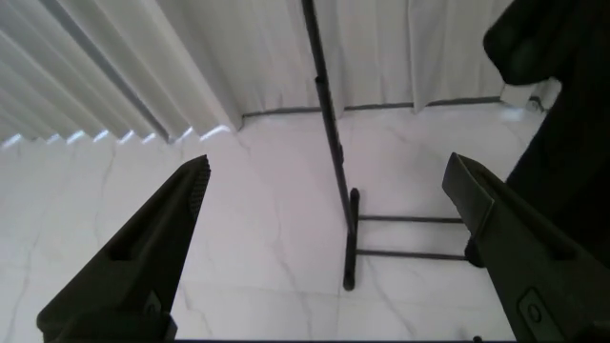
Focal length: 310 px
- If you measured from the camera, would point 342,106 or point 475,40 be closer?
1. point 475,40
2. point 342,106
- 1.
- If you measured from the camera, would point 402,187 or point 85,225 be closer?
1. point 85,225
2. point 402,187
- 2.
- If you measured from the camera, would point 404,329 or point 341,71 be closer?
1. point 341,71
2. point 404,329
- 2.
